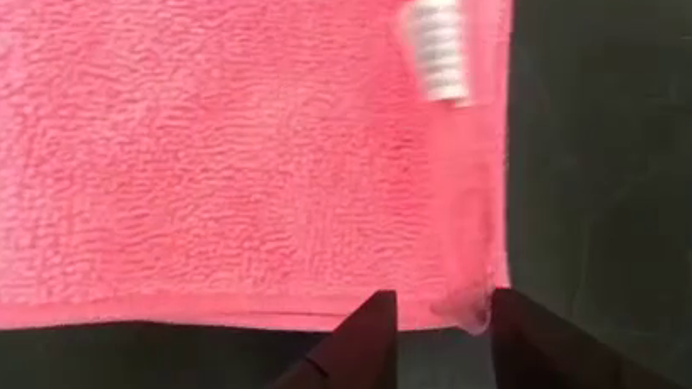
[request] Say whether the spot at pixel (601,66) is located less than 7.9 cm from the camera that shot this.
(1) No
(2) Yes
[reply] (1)
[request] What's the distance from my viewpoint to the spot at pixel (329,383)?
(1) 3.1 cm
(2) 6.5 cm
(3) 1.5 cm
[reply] (2)
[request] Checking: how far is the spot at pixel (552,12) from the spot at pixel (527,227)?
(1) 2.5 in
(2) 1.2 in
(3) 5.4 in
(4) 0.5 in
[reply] (1)
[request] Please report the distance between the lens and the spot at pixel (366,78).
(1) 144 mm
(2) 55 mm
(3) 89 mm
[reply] (1)
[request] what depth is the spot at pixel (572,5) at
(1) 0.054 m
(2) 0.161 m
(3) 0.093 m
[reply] (2)
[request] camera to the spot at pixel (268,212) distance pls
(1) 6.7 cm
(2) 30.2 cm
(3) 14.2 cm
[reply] (3)
